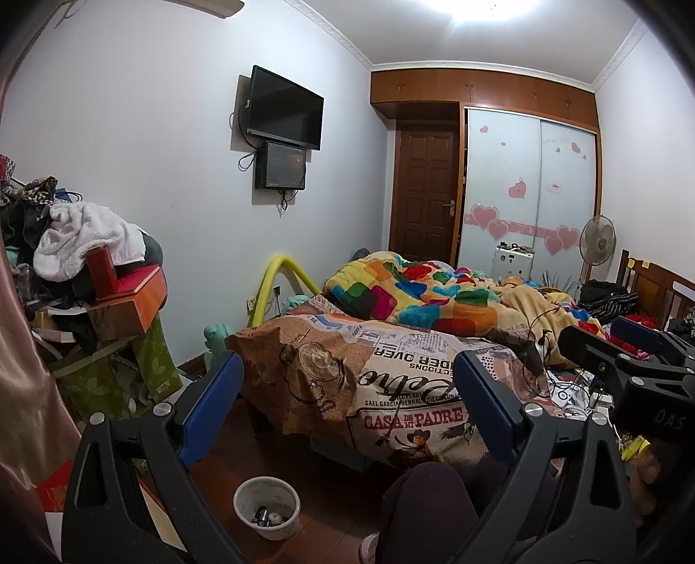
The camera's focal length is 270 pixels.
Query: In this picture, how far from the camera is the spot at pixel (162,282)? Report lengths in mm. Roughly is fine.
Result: Approximately 682 millimetres.
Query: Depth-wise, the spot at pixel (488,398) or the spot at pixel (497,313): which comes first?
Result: The spot at pixel (488,398).
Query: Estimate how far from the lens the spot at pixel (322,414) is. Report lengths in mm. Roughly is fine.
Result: Approximately 646 millimetres.
